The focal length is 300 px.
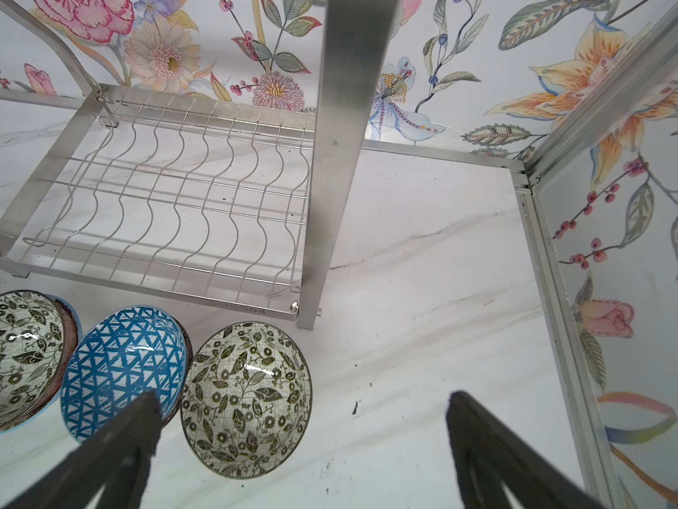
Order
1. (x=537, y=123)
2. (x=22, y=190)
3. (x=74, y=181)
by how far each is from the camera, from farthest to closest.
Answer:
(x=537, y=123) > (x=74, y=181) > (x=22, y=190)

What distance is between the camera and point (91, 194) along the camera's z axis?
1.298ft

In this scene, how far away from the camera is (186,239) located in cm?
38.7

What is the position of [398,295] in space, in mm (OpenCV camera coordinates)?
(75, 49, 405)

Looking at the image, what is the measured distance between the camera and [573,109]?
482mm

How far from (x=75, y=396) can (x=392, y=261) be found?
37.9 centimetres

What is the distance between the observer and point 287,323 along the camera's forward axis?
1.208 feet

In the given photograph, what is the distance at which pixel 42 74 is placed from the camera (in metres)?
0.46

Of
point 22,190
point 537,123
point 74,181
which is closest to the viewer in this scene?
point 22,190

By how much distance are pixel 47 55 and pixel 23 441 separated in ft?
1.83

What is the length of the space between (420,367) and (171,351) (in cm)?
28.1

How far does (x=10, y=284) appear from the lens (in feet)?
1.08

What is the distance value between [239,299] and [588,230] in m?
0.50

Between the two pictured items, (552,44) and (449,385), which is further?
(552,44)

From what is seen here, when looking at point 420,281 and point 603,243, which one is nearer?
point 420,281

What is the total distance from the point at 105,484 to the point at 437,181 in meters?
0.51

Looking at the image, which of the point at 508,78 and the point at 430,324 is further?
the point at 508,78

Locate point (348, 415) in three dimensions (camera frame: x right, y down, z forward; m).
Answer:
(0.007, 0.166, 0.338)

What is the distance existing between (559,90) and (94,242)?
69.5 cm

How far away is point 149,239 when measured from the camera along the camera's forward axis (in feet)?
1.24

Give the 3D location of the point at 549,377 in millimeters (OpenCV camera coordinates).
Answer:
(244, 135, 390)

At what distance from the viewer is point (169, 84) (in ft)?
1.55

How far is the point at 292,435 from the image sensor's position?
10.40 inches
